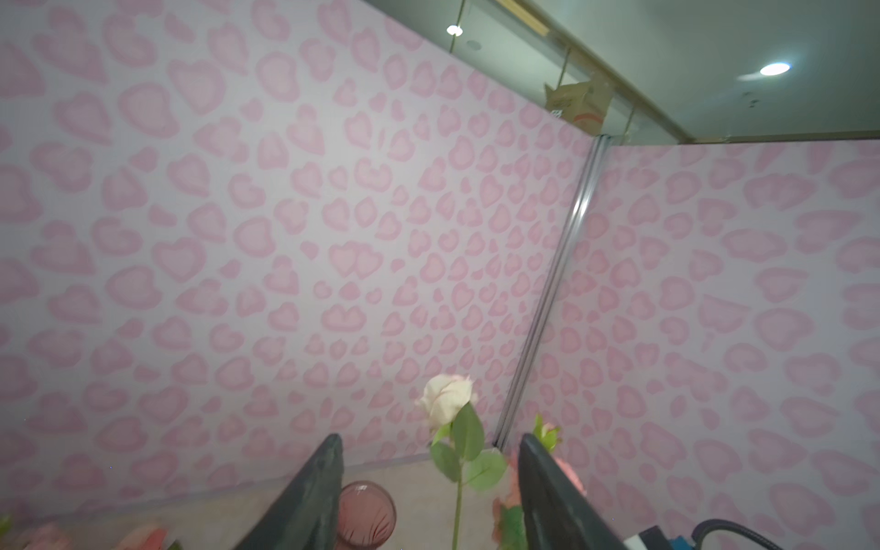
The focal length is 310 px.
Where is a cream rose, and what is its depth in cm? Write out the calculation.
Location: (444, 398)
Opposite edges: (427, 383), (458, 411)
Size in pixels = sqrt((458 - 427)^2 + (411 - 383)^2) = 42 px
Real size: about 5.3 cm
Distance from the camera = focal length * real size / size in pixels = 310 * 5.3 / 42 = 39.1 cm
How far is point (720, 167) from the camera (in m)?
0.65
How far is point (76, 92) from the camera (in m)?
0.42
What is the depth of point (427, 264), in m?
0.76
